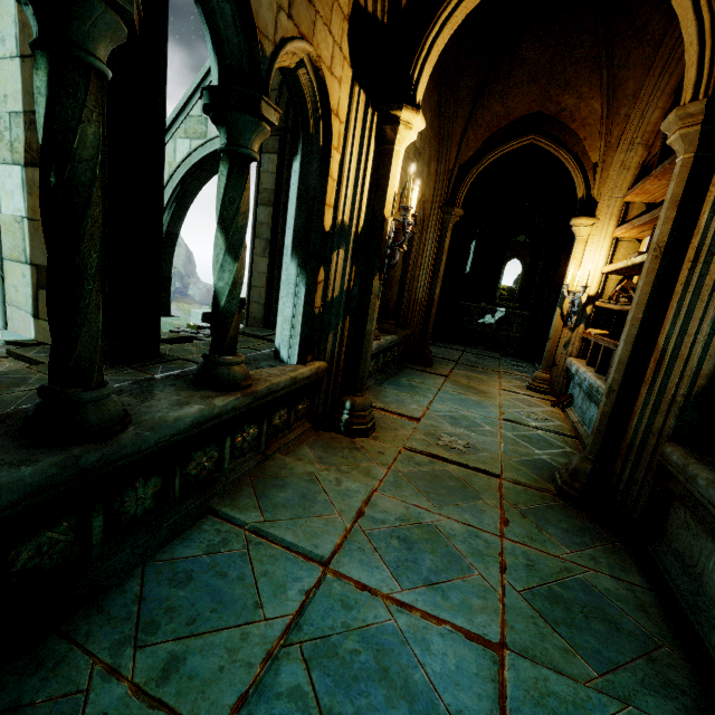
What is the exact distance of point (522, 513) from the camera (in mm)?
2965

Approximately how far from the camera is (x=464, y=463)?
11.8ft

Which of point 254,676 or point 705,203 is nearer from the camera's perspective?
point 254,676

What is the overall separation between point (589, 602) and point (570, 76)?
7.35 metres

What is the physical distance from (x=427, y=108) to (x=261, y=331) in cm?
542

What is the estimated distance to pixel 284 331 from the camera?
333 cm

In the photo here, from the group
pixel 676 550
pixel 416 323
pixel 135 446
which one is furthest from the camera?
pixel 416 323

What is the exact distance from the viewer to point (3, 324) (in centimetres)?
568

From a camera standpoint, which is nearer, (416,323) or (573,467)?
(573,467)

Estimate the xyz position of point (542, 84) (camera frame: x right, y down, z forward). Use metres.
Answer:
(3.14, -4.64, 6.08)

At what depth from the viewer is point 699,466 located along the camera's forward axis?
229 centimetres

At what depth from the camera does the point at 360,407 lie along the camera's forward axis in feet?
12.8

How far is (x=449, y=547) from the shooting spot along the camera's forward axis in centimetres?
244

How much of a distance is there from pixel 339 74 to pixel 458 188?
15.2 feet

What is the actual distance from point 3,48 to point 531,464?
27.7 ft

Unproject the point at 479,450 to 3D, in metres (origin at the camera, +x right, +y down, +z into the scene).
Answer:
(1.35, 1.03, 3.93)

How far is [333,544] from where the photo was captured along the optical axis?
2254 mm

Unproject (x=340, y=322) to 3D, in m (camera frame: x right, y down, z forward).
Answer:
(-0.18, -0.36, 3.63)

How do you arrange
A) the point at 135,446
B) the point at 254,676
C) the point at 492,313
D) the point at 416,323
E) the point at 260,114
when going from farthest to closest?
the point at 492,313 > the point at 416,323 > the point at 260,114 > the point at 135,446 > the point at 254,676

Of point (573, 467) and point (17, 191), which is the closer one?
point (573, 467)

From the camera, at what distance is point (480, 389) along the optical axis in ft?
21.8

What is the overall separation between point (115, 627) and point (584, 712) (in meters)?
2.10

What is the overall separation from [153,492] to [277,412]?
4.11 ft
